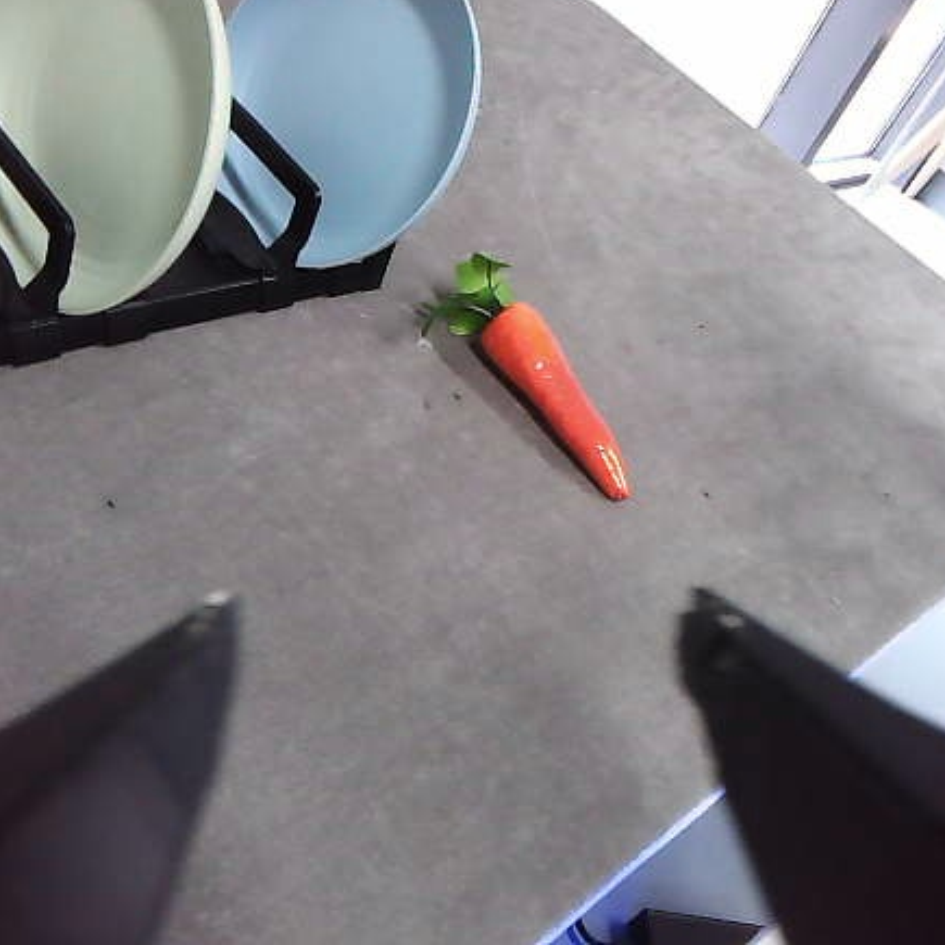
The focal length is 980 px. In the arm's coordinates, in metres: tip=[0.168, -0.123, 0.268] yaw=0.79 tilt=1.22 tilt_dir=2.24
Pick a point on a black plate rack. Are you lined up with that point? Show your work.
Black plate rack: at (35, 305)
Where the gripper would land if it went straight down: below the picture
Gap right in the picture ≈ -0.146 m
Gap up in the picture ≈ 0.323 m
Picture right, in the arm's axes = (cos(yaw), sin(yaw)) = (cos(0.79), sin(0.79)) = (0.704, 0.710)
Picture up, in the arm's axes = (-sin(yaw), cos(yaw)) = (-0.710, 0.704)
Move = gap right × picture right + gap up × picture up = -0.146 × (0.704, 0.710) + 0.323 × (-0.710, 0.704) = (-0.332, 0.124) m
New position = tip + move = (0.168, -0.123) + (-0.332, 0.124) = (-0.164, 0.001) m
Length of the move = √((-0.332)² + 0.124²) = 0.354 m
Lined up (within 0.02 m)? 0.354 ≥ 0.02, so no
